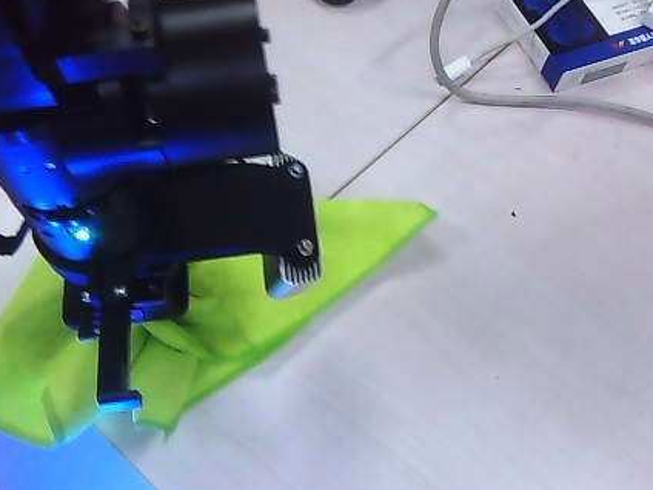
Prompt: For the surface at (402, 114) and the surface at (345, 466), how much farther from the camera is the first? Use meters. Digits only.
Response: 0.134

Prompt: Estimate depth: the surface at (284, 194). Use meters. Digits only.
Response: 0.334

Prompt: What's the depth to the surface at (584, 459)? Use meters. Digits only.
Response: 0.400

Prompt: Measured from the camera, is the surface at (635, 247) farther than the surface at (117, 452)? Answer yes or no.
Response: yes

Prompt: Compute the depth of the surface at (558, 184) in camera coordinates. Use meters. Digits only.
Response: 0.501

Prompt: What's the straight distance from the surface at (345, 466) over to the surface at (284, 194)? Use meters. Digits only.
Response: 0.163

